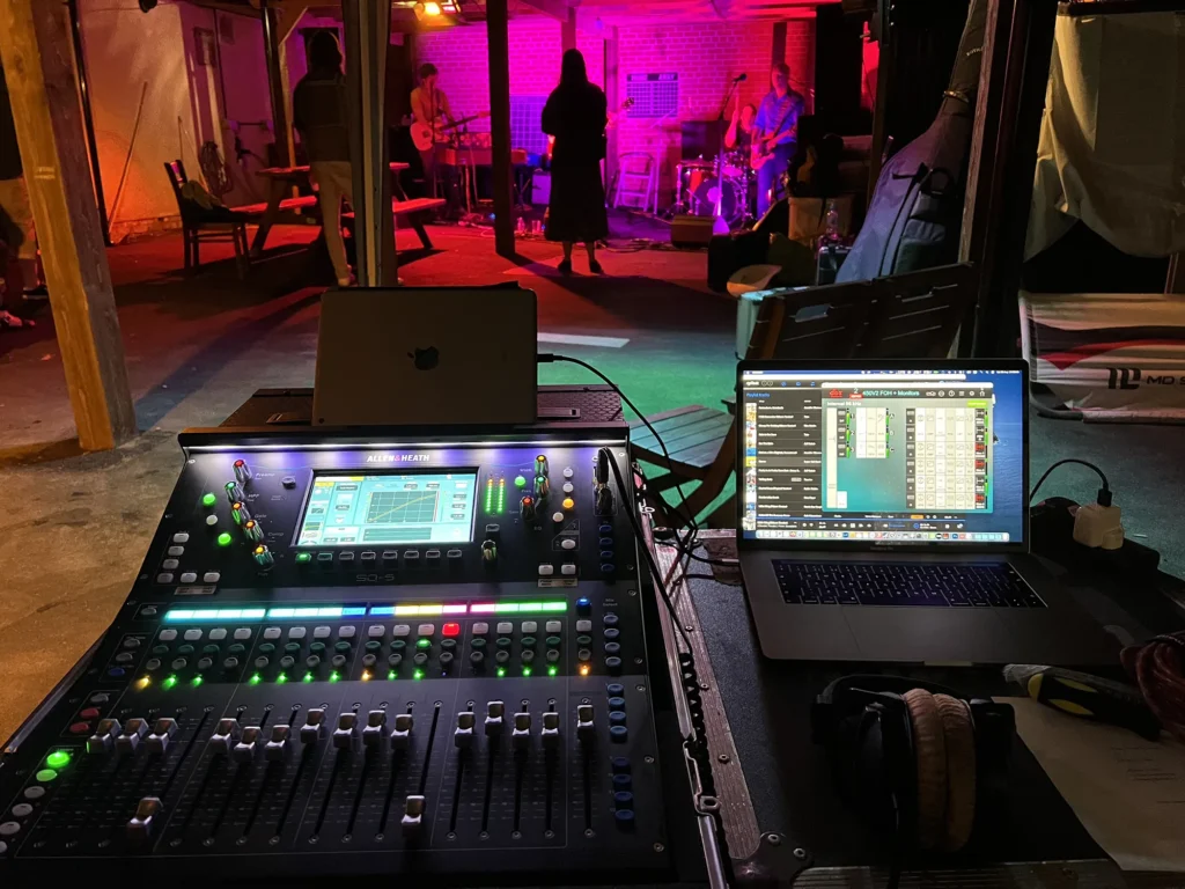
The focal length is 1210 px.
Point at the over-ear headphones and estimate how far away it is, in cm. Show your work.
Pixel: (915, 756)
Endpoints: (816, 702), (998, 794)
Apparent size = √((998 - 816)² + (794 - 702)²) = 204 px
True size ≈ 15.6 cm
Distance from the camera = focal length · true size / apparent size = 1210 · 15.6 / 204 = 92.5 cm
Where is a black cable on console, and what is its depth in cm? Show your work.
Pixel: (646, 550)
Endpoints: (605, 448), (693, 656)
Apparent size = √((693 - 605)² + (656 - 448)²) = 226 px
True size ≈ 21.6 cm
Distance from the camera = focal length · true size / apparent size = 1210 · 21.6 / 226 = 115.6 cm
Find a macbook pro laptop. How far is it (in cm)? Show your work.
Pixel: (896, 515)
Endpoints: (740, 384), (1117, 661)
Apparent size = √((1117 - 740)² + (661 - 384)²) = 468 px
True size ≈ 49.4 cm
Distance from the camera = focal length · true size / apparent size = 1210 · 49.4 / 468 = 127.7 cm
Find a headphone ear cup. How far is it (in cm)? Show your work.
Pixel: (957, 772)
Endpoints: (955, 698), (958, 849)
Apparent size = √((958 - 955)² + (849 - 698)²) = 151 px
True size ≈ 11.2 cm
Distance from the camera = focal length · true size / apparent size = 1210 · 11.2 / 151 = 89.7 cm
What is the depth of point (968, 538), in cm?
127.5
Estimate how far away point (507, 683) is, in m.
1.013
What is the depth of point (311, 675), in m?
1.022
